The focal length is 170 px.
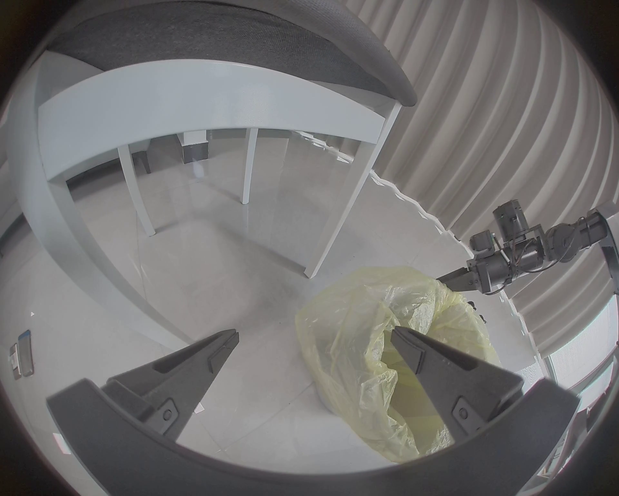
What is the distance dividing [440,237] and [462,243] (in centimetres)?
30.5

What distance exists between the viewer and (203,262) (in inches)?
15.49

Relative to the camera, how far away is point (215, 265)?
1.307 ft

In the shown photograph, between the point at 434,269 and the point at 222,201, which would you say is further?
the point at 434,269

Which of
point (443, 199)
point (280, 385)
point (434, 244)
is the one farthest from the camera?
point (443, 199)

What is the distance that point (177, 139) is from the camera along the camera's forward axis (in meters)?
0.890

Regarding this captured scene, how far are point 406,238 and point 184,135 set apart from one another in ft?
4.103

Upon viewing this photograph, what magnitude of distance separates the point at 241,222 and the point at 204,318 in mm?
321

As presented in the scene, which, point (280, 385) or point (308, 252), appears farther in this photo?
point (308, 252)

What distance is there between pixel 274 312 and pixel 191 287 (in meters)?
0.208

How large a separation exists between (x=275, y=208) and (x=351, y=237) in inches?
12.43

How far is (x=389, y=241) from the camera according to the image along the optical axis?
704 mm

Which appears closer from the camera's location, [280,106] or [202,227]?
[280,106]

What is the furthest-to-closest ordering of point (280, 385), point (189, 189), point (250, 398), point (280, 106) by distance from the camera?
point (189, 189), point (280, 385), point (250, 398), point (280, 106)

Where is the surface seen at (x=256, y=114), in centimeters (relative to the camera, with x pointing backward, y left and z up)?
(-8.4, 3.3, 8.4)

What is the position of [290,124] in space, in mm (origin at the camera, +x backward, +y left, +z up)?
(-105, 14, 93)

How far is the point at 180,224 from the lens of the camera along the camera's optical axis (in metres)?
0.445

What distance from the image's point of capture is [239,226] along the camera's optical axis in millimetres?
511

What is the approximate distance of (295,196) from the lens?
2.370 feet

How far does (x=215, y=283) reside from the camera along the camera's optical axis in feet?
1.210

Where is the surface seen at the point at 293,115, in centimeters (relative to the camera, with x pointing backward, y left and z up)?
(-10.1, 1.2, 9.7)

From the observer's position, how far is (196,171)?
65.9 centimetres

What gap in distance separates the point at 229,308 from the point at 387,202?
1036 millimetres
